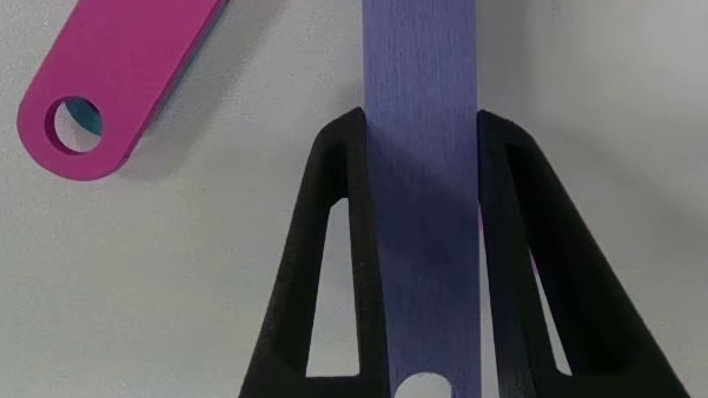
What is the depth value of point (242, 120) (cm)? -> 13.8 cm from the camera.
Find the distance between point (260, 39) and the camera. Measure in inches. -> About 5.3 in from the camera.
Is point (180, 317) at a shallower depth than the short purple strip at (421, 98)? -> no
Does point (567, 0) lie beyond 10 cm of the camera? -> yes
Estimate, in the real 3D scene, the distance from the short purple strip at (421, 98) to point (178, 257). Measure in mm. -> Roughly 56 mm.
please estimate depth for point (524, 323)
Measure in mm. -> It's roughly 86 mm from the lens.
